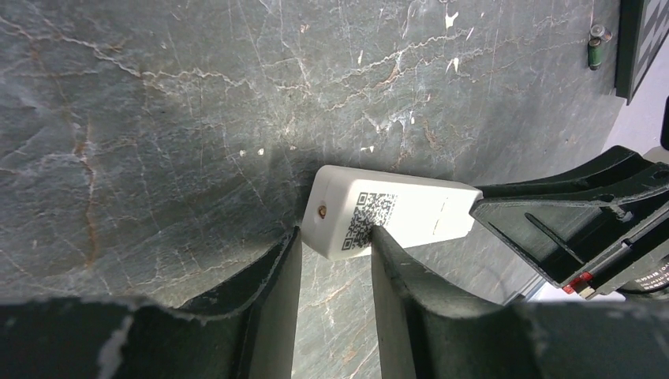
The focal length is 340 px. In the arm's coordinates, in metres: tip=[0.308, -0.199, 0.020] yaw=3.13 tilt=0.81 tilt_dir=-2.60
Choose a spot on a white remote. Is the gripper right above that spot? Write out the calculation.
White remote: pixel (360, 199)
Going straight down, the gripper lands at: (335, 233)
Gap right in the image ≈ 0.004 m
Gap up in the image ≈ 0.021 m
Image right, in the arm's axes = (cos(yaw), sin(yaw)) = (cos(3.13), sin(3.13)) = (-1.000, 0.012)
Image up, in the arm's axes = (-sin(yaw), cos(yaw)) = (-0.012, -1.000)
Move = gap right * image right + gap up * image up = 0.004 * (-1.000, 0.012) + 0.021 * (-0.012, -1.000) = (-0.004, -0.021) m
Target = tip + move = (0.308, -0.199) + (-0.004, -0.021) = (0.304, -0.220) m
Distance to move = sqrt((-0.004)^2 + (-0.021)^2) = 0.021 m
Lined up (within 0.02 m)? 0.021 >= 0.02, so no
